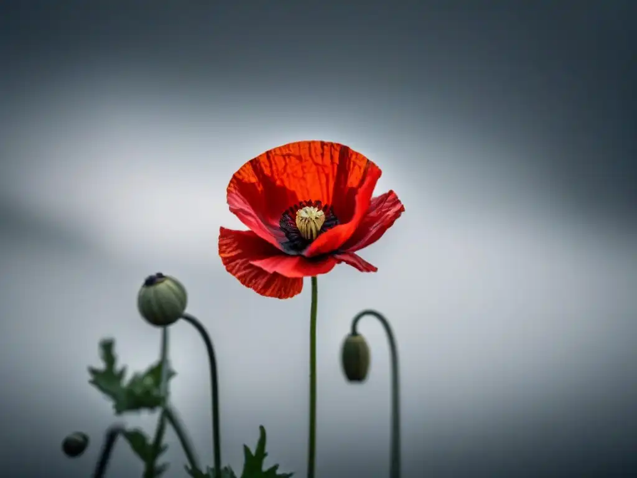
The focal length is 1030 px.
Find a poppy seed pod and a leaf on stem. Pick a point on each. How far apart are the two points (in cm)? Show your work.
Poppy seed pod: pixel (162, 299), depth ≈ 40.6 cm
Leaf on stem: pixel (130, 390), depth ≈ 42.8 cm
Gap in the image plane ≈ 4.2 cm
Depth gap = 42.8 - 40.6 = 2.2 cm
Distance = √(gap in the image plane² + depth gap²) = √(4.2² + 2.2²) = 4.7 cm
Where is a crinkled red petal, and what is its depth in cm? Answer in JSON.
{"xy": [298, 185], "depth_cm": 43.5}
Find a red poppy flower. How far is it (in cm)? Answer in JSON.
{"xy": [303, 216], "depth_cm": 42.0}
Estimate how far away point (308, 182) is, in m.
0.433
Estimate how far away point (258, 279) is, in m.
0.404
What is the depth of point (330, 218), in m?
0.431
